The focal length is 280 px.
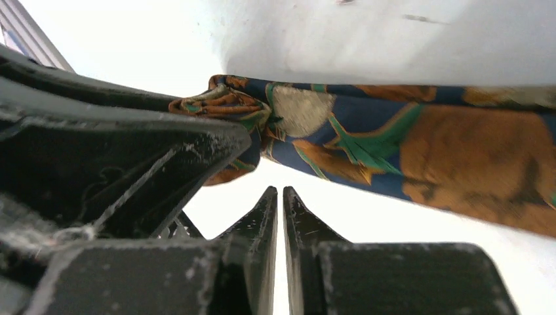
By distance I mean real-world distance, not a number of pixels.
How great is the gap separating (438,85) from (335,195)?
79mm

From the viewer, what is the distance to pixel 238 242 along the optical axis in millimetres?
78

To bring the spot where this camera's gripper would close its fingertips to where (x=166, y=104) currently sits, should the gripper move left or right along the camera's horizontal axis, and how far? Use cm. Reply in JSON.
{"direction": "left", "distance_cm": 5.3}

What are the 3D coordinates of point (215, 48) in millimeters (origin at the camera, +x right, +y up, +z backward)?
(-41, 68, -176)

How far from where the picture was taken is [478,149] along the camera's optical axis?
0.099m

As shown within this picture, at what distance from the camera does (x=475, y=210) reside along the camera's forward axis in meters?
0.111

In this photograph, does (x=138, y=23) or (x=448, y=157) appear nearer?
(x=448, y=157)

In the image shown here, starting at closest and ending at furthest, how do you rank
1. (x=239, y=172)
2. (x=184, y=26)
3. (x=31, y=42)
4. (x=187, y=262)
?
(x=187, y=262), (x=239, y=172), (x=184, y=26), (x=31, y=42)

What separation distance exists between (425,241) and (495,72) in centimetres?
8.3

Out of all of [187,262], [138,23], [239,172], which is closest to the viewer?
[187,262]

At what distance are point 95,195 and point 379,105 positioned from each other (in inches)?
4.43

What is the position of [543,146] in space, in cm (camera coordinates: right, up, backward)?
(8.3, 0.4, -8.8)

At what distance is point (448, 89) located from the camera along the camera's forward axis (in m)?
0.107

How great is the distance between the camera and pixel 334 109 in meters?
0.127

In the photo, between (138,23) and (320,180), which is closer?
(320,180)

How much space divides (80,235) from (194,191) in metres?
0.044

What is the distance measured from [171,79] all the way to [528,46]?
0.208 metres

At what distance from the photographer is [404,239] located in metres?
0.147

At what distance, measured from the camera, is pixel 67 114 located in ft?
0.272

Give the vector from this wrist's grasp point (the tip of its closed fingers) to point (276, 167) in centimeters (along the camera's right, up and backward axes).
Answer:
(-0.2, 1.1, -3.5)

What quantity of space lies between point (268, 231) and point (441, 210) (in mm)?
81

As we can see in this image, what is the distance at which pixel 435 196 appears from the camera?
11.7 centimetres

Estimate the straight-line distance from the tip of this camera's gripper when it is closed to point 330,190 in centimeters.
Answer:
3.4

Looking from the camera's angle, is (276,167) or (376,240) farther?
(276,167)

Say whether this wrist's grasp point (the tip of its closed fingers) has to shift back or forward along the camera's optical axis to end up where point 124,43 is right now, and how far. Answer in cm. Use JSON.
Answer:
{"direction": "forward", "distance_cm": 8.6}

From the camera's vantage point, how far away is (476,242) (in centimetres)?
12.6

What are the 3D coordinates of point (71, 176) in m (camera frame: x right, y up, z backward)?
(-0.069, -0.006, -0.092)
